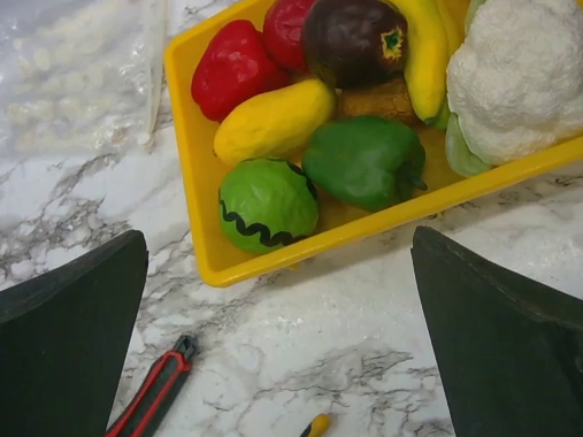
**Looking at the picture, what's the actual width of the green pepper located at (366, 159), in centimetres? No need to be exact. Say it as you would aloud.**
nine centimetres

**Estimate the camera's range to the green pepper located at (366, 159). In centimetres, please. No need to be exact. Say it as you would aloud.**
thirty-one centimetres

